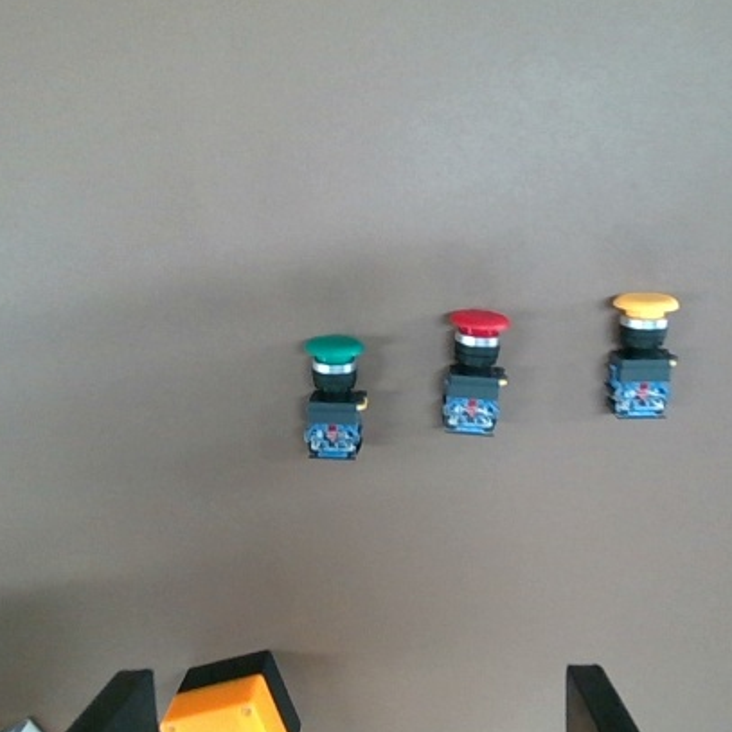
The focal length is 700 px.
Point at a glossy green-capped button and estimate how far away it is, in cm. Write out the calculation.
Position in the image: (328, 349)
Edge pixels: (306, 349), (364, 349)
Size in pixels = 364 - 306 = 58 px
Actual size ~ 3.7 cm
Depth = focal length * actual size / size in pixels = 700 * 3.7 / 58 = 44.7 cm
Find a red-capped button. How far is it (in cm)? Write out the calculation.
Position in the image: (472, 322)
Edge pixels: (452, 323), (509, 323)
Size in pixels = 509 - 452 = 57 px
Actual size ~ 3.6 cm
Depth = focal length * actual size / size in pixels = 700 * 3.6 / 57 = 44.2 cm
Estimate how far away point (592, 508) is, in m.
0.50
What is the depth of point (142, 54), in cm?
41.6
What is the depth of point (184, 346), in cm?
47.0
